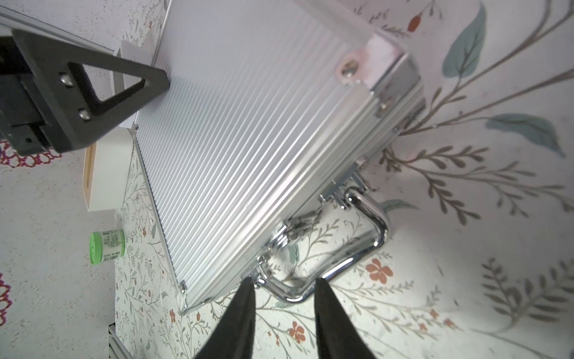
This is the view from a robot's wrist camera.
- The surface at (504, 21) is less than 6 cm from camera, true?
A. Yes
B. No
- B.
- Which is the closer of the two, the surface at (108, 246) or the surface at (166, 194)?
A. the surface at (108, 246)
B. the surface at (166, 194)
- B.
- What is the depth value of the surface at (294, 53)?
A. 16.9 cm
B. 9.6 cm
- B.
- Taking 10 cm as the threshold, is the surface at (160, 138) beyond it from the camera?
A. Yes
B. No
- A.
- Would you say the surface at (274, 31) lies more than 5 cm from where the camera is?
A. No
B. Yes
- B.
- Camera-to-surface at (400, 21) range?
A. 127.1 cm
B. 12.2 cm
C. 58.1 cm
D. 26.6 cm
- B.
